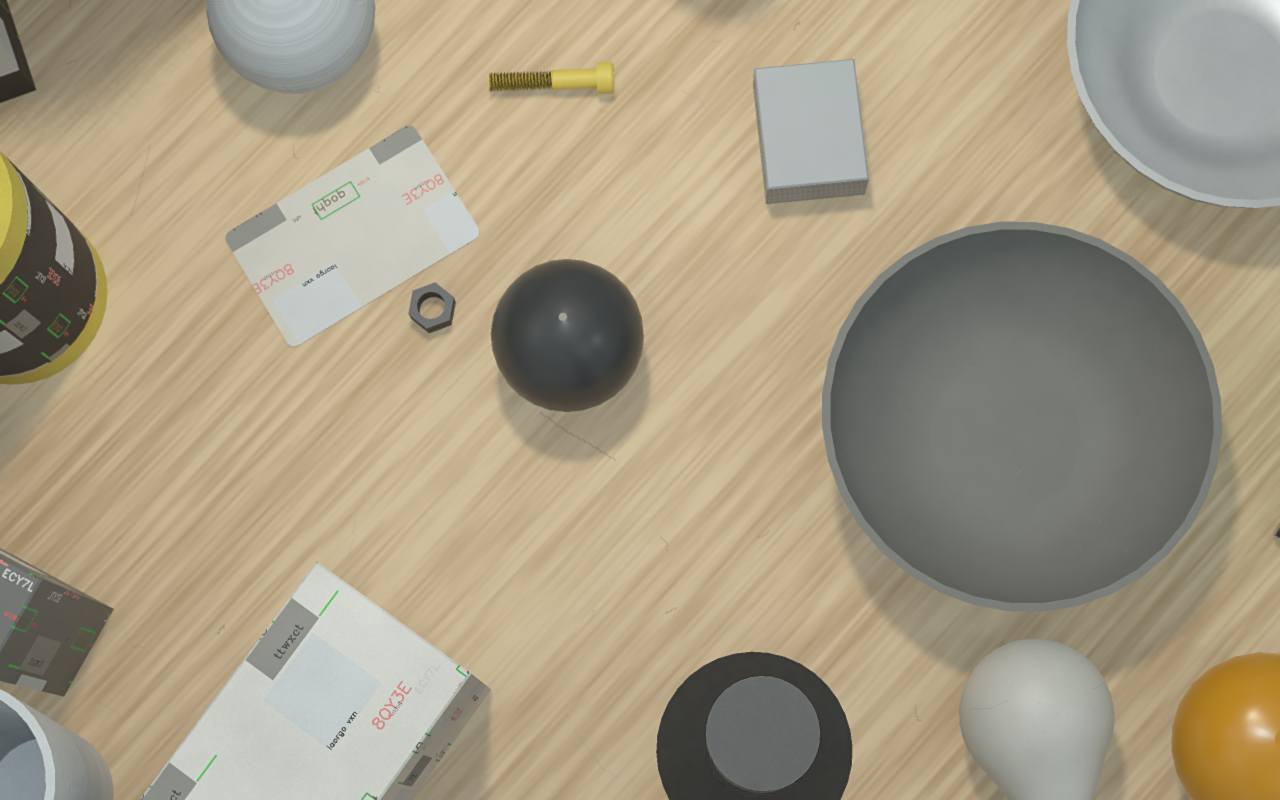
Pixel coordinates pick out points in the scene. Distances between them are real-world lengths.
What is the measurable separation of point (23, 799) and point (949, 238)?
1.304ft

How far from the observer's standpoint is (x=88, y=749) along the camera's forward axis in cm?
77.6

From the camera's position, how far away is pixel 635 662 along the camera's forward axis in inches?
31.66

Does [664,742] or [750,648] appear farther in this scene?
[750,648]

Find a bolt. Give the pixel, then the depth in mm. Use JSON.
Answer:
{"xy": [557, 79], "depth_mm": 842}

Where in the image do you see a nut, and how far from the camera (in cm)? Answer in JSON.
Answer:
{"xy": [430, 293], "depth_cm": 82.9}

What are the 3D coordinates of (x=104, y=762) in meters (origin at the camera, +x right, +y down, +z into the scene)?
(-0.197, 0.134, 0.797)

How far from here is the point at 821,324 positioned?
0.829 meters

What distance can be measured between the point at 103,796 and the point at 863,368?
1.040 ft

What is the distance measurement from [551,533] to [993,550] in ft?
0.541

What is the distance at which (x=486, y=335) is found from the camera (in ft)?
2.728

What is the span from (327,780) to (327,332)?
7.41 inches

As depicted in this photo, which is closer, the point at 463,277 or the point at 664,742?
the point at 664,742

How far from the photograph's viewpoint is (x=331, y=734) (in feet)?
2.392

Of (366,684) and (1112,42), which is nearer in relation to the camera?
(366,684)

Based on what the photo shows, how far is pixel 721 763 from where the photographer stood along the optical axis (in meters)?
0.568

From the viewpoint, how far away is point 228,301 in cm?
83.7

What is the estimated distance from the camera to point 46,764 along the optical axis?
0.693 m

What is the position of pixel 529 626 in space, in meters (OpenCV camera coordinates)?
(-0.041, 0.085, 0.808)
